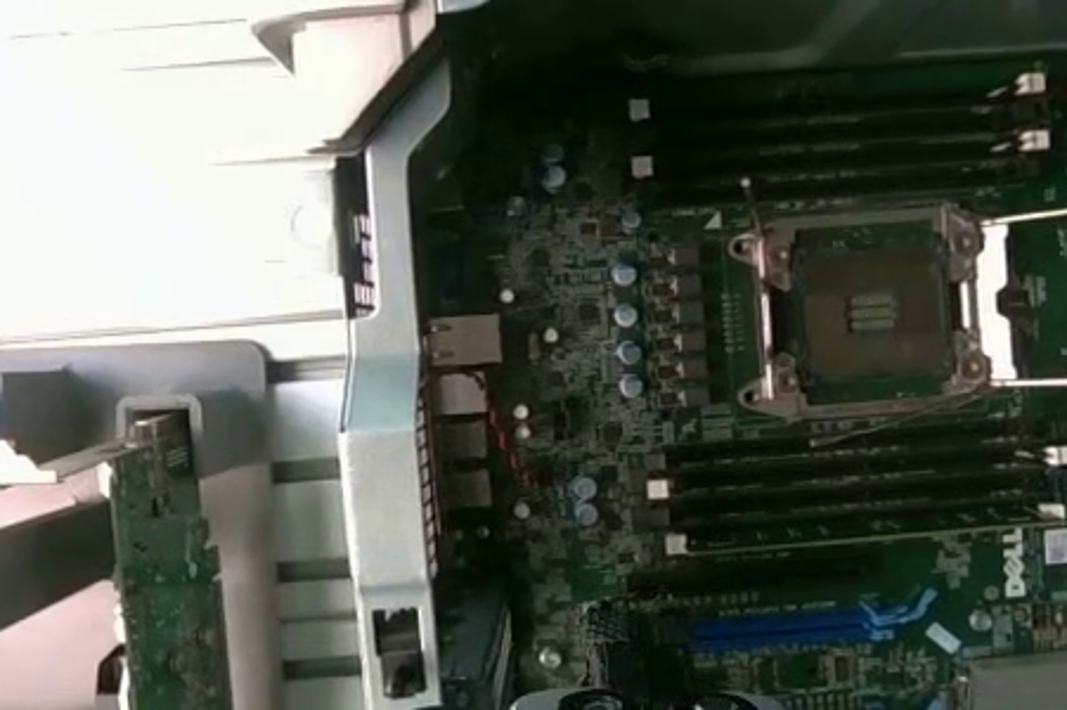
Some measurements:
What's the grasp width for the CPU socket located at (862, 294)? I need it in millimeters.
It's about 82 millimeters across.

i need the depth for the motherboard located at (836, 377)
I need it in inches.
It's 13.7 inches away.

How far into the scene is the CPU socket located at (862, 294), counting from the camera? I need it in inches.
I'd say 13.7 inches.

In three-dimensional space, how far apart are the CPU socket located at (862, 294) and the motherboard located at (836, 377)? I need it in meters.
~0.032 meters

